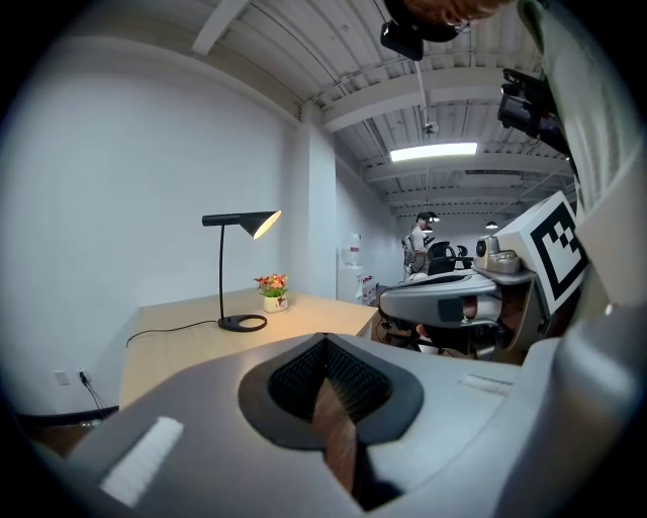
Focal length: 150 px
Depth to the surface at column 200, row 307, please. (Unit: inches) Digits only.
27.1
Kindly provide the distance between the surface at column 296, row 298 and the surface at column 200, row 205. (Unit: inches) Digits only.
35.6
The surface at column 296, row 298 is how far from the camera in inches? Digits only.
36.4
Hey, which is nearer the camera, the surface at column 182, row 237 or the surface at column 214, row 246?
surface at column 182, row 237
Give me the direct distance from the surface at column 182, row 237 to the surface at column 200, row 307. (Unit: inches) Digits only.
18.1
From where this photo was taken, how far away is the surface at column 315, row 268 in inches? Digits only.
59.4
